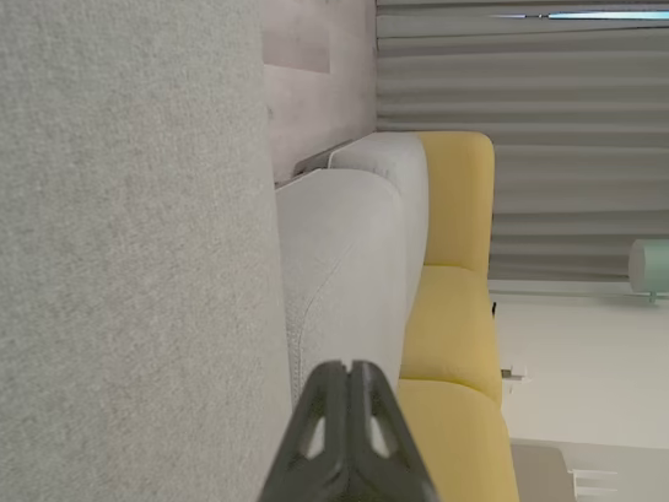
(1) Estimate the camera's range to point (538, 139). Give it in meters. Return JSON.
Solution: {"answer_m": 3.540}
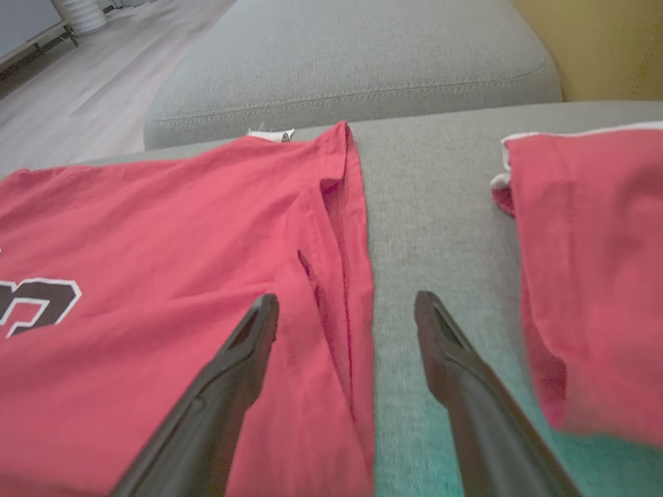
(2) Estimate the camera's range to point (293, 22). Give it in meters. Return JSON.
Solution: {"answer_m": 0.512}
